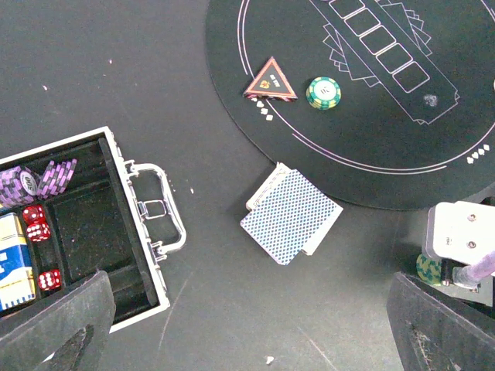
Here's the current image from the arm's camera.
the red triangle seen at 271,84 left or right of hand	Right
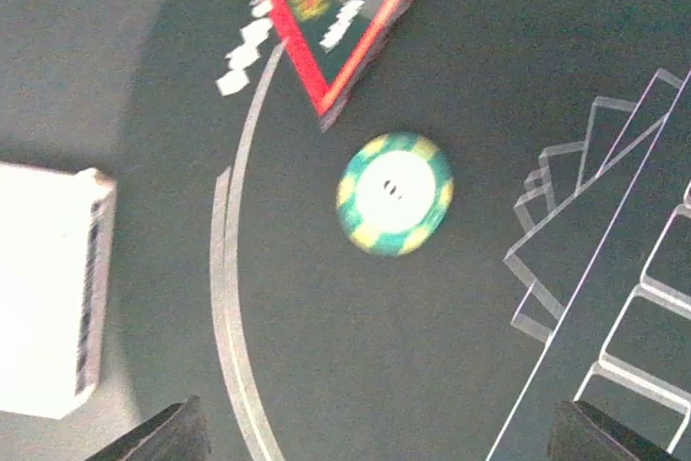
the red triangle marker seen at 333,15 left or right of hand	Left
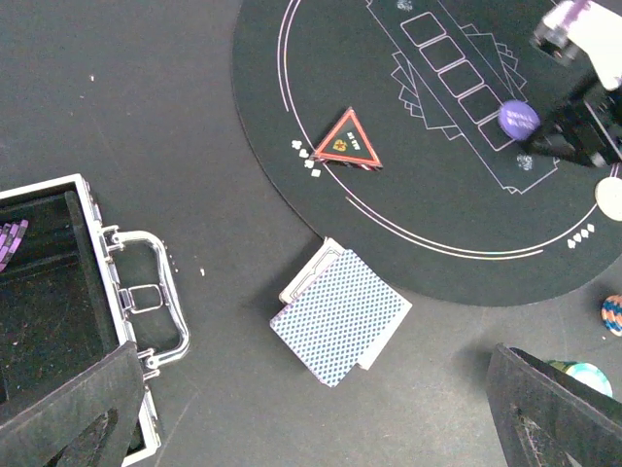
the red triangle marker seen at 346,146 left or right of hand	Right
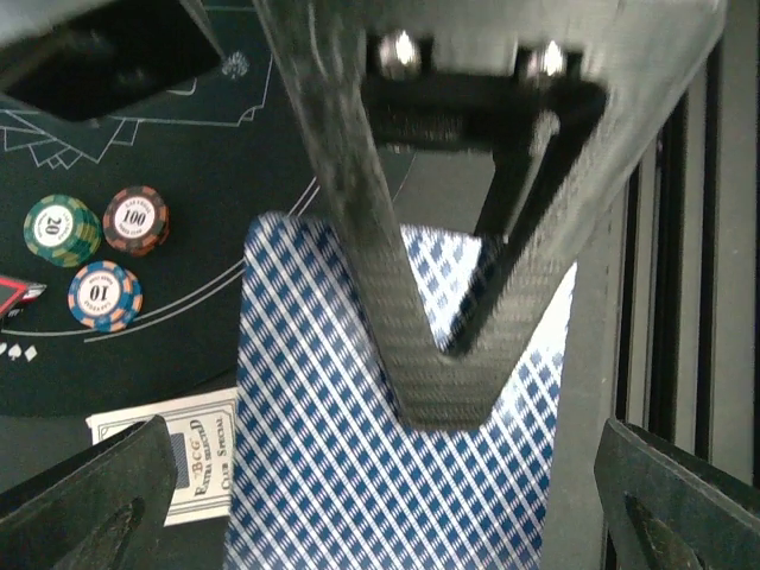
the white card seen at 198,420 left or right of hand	Left
